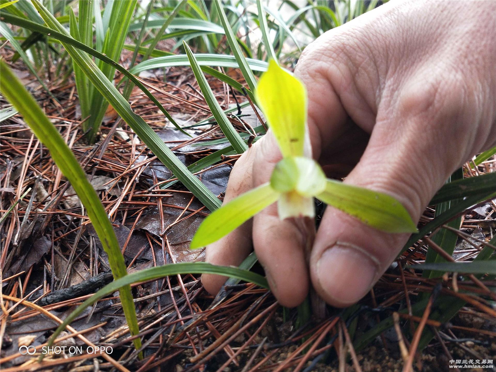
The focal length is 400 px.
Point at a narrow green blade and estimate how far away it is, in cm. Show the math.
Location: (161, 274)
Edge pixels: (48, 341), (261, 276)
Apparent size = sqrt((261 - 48)^2 + (341 - 276)^2) = 223 px
Actual size ≈ 6.6 cm
Depth = focal length * actual size / apparent size = 400 * 6.6 / 223 = 11.8 cm
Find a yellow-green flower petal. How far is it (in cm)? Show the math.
Location: (369, 207)
Edge pixels: (325, 188), (415, 226)
Apparent size = sqrt((415 - 325)^2 + (226 - 188)^2) = 98 px
Actual size ≈ 2.6 cm
Depth = focal length * actual size / apparent size = 400 * 2.6 / 98 = 10.6 cm
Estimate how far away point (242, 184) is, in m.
0.166
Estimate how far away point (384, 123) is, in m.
0.125
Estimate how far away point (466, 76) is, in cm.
11.6
